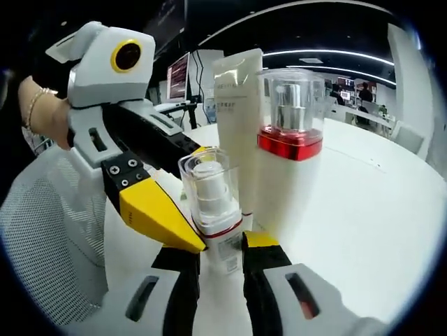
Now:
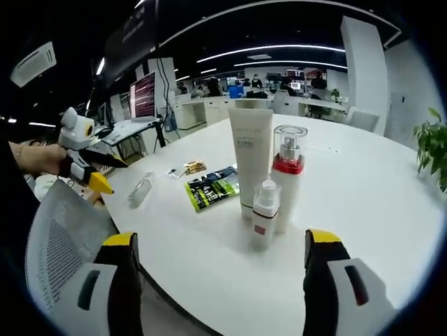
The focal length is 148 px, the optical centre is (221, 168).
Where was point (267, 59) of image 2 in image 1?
[318, 64]
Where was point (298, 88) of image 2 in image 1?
[347, 98]
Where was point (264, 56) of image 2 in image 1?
[315, 60]
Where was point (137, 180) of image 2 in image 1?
hidden
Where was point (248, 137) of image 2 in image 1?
[230, 96]
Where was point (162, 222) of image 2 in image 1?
hidden
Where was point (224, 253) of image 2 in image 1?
hidden
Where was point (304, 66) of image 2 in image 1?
[355, 76]
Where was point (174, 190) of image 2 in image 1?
hidden
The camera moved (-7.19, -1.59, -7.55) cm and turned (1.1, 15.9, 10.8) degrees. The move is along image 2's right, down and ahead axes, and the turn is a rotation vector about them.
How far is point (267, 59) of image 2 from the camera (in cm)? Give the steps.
In image 1: (318, 64)
Lens distortion: too large to triangulate
Depth ≈ 425.9 cm
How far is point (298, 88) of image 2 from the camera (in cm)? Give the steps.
In image 1: (347, 98)
Lens distortion: too large to triangulate
Depth ≈ 386.3 cm
